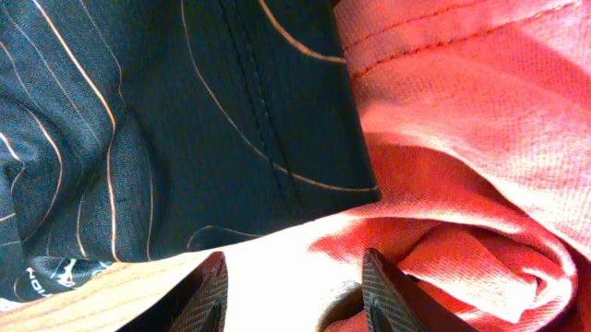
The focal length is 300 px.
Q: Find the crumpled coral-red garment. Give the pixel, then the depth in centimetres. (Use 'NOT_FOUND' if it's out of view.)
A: <462, 138>, 7.5 centimetres
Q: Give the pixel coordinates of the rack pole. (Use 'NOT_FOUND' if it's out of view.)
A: NOT_FOUND
